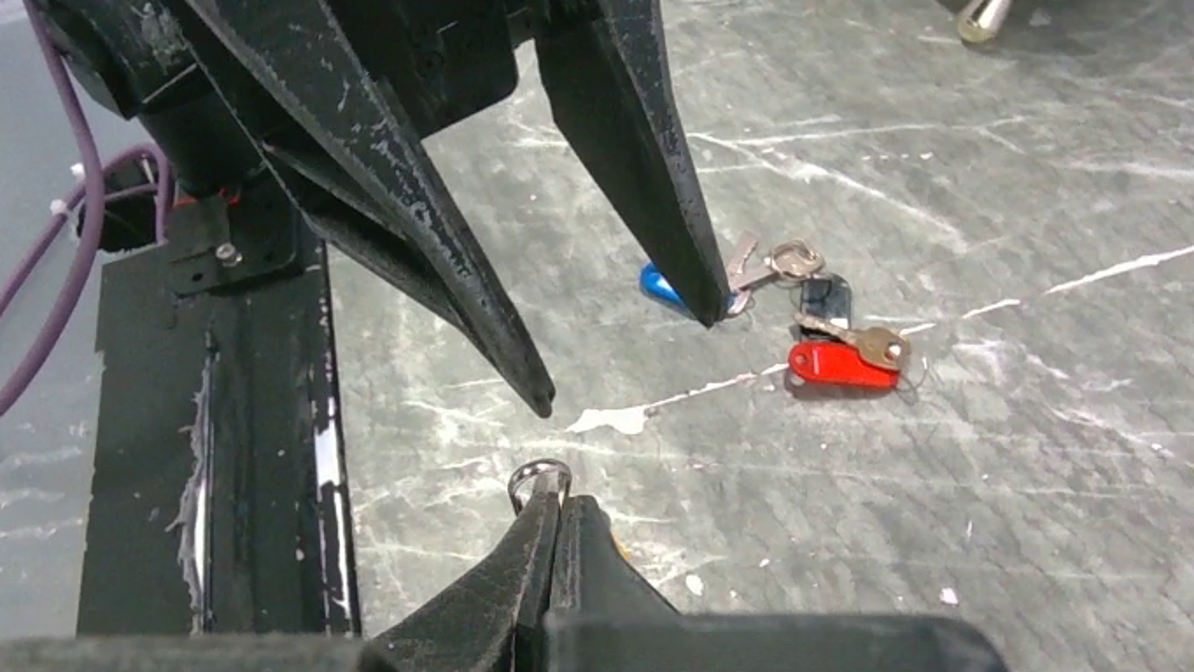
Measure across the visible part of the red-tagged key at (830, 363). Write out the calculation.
Physical size ≈ 4.6 cm
Opposite edges: (788, 359), (894, 370)
Apparent size = √((894 − 788)² + (370 − 359)²) = 107 px
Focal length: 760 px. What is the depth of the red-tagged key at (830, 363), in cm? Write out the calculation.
Depth = focal length × physical size / apparent size = 760 × 4.6 / 107 = 32.7 cm
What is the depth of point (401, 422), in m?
0.35
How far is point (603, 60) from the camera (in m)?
0.13
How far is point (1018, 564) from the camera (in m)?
0.28
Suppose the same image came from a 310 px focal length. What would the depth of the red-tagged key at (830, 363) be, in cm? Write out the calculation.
Depth = focal length × physical size / apparent size = 310 × 4.6 / 107 = 13.3 cm
